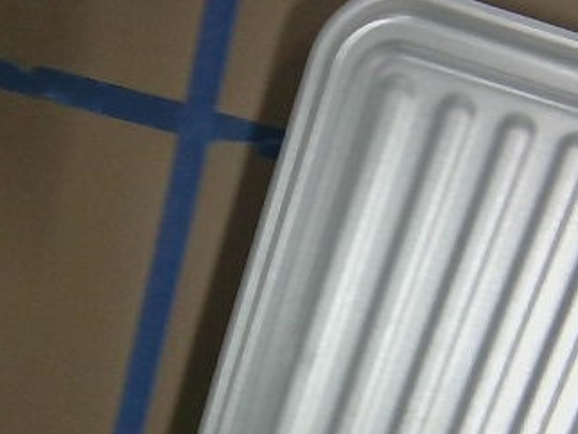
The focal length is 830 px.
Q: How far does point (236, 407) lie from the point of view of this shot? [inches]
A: 10.9 in
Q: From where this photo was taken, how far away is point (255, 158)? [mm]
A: 264 mm
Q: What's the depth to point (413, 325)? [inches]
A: 10.9 in
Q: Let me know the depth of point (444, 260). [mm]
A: 273 mm
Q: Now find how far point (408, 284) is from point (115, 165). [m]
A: 0.102 m
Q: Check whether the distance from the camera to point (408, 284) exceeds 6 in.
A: yes
